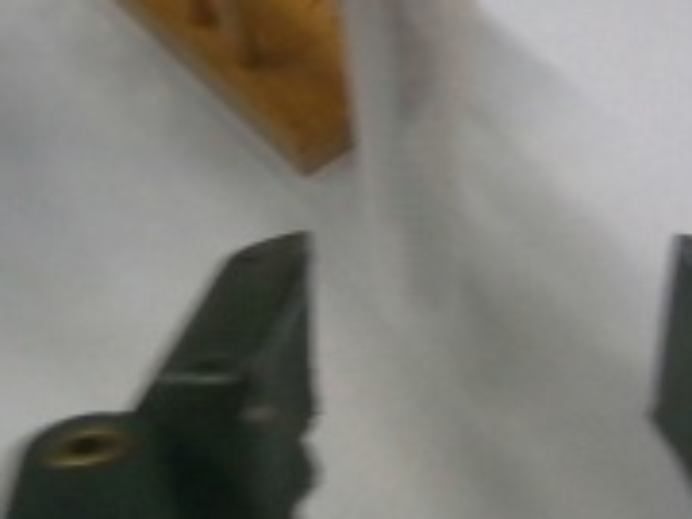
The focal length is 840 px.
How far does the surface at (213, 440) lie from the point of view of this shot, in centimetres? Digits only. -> 7.4
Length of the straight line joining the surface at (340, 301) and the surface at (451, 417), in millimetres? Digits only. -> 49
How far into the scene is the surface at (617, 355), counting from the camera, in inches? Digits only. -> 9.0
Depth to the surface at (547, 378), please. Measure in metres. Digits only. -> 0.226
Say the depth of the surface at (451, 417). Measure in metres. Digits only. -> 0.222
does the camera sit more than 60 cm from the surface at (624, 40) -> No.
